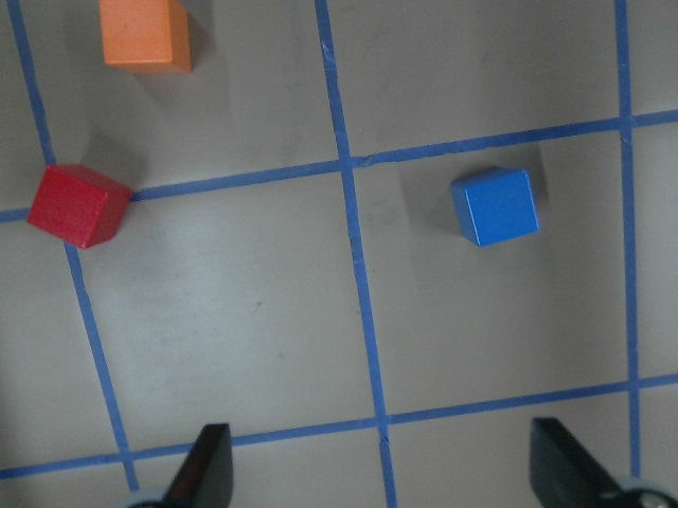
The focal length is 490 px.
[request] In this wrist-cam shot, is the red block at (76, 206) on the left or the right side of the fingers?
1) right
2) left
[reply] 2
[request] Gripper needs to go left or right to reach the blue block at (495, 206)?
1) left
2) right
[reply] 2
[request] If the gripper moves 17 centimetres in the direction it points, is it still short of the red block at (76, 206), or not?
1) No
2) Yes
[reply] 2
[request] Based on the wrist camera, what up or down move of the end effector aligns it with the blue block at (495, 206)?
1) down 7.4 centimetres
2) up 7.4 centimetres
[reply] 2
